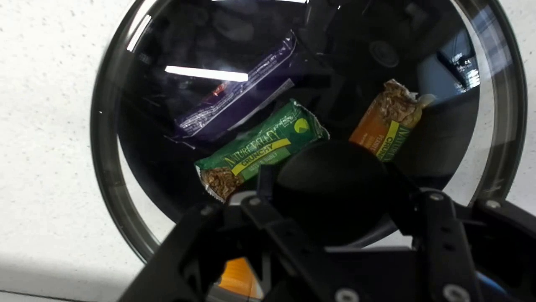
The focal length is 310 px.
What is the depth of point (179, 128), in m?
0.268
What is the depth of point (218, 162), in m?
0.296
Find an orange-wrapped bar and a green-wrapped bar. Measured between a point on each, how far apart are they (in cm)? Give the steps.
Orange-wrapped bar: pixel (381, 122), depth ≈ 27.2 cm
Green-wrapped bar: pixel (268, 147), depth ≈ 28.4 cm
Gap in the image plane ≈ 10.3 cm
Depth gap = 28.4 - 27.2 = 1.2 cm
Straight-line distance = sqrt(gap in the image plane^2 + depth gap^2) = sqrt(10.3^2 + 1.2^2) = 10.4 cm
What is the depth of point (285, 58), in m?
0.241
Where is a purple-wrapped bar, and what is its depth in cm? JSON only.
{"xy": [238, 96], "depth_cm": 25.3}
